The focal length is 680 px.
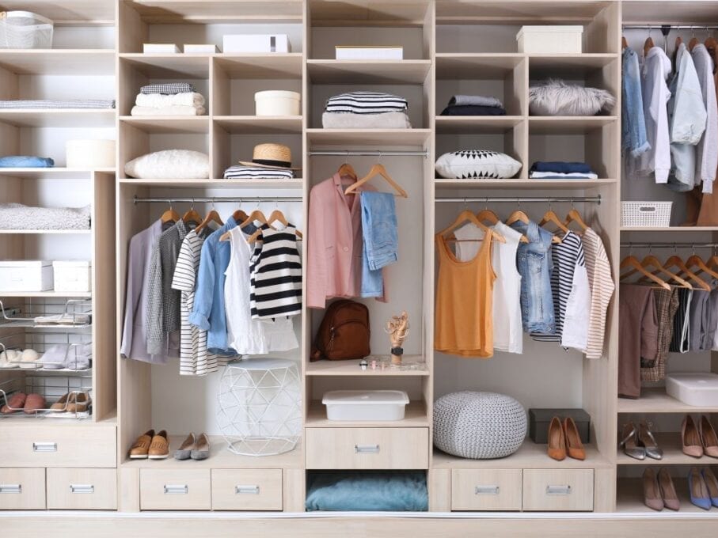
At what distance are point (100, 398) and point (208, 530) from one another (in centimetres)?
85

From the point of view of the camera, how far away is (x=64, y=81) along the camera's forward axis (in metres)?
3.77

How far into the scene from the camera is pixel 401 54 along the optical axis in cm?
330

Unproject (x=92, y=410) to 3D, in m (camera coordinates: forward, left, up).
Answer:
(3.43, 1.34, -0.71)

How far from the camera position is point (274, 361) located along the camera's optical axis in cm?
362

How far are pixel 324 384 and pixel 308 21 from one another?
1.92 metres

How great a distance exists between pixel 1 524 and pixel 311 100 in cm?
265

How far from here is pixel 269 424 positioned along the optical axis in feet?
12.5

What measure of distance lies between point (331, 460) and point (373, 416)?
295mm

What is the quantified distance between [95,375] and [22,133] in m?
1.46

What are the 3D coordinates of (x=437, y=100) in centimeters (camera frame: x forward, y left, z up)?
(378, -44, 94)

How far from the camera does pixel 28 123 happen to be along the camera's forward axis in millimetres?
3692

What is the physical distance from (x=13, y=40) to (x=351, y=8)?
1.66 meters

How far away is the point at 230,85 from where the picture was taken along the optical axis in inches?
148

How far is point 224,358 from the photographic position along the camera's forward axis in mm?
3608

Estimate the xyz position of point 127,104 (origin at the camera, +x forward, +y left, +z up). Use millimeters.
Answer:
(3439, 1163, 831)

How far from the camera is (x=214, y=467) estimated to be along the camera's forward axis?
10.9 ft

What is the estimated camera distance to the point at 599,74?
140 inches
